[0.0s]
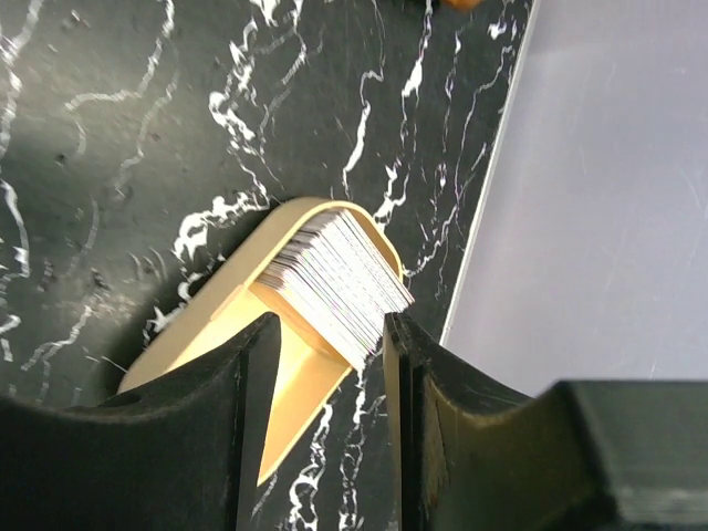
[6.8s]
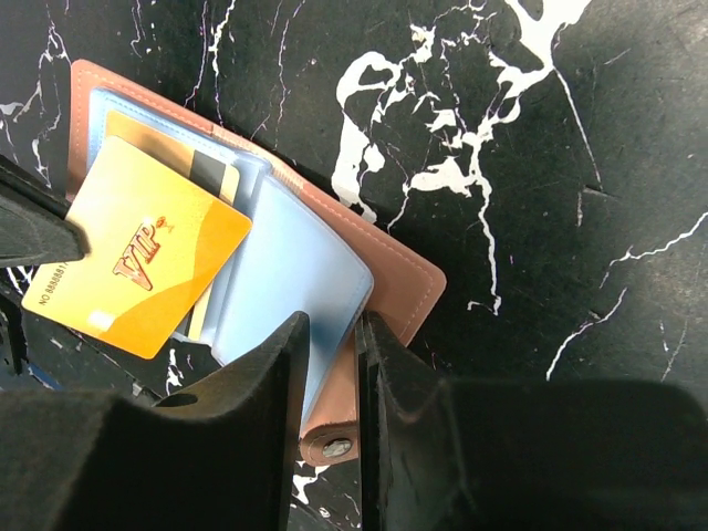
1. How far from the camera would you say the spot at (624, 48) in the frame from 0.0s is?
approximately 35.9 centimetres
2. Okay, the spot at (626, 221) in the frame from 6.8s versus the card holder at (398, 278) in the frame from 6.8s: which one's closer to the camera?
the spot at (626, 221) in the frame from 6.8s
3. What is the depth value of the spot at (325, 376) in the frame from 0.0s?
approximately 28.9 centimetres
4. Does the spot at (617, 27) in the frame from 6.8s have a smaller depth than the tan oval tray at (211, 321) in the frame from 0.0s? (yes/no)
yes
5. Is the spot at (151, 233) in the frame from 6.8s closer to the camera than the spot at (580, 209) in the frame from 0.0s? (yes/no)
yes
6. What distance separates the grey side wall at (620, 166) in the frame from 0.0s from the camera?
approximately 35.2 centimetres
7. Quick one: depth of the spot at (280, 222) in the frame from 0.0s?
approximately 24.7 centimetres
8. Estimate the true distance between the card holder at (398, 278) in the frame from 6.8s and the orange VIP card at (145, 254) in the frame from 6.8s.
approximately 9.6 centimetres
